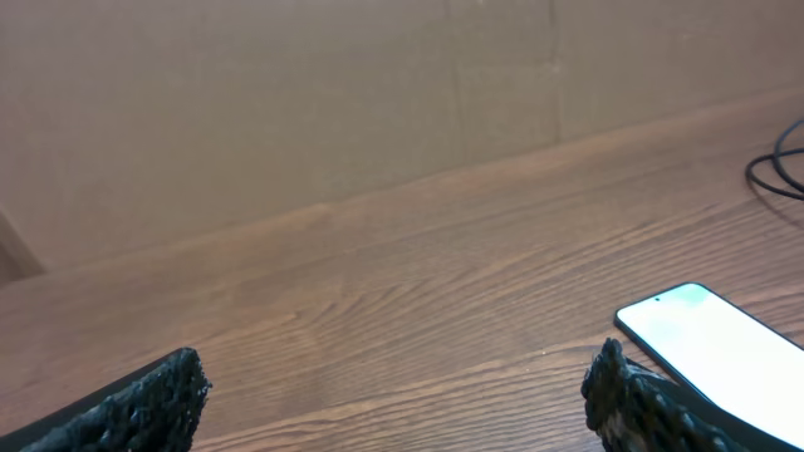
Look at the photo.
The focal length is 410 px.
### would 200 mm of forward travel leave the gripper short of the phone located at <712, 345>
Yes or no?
no

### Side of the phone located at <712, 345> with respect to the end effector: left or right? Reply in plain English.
I'm going with right.

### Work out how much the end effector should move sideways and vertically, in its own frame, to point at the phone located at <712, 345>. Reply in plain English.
It's 204 mm to the right and 115 mm down in the gripper's frame.

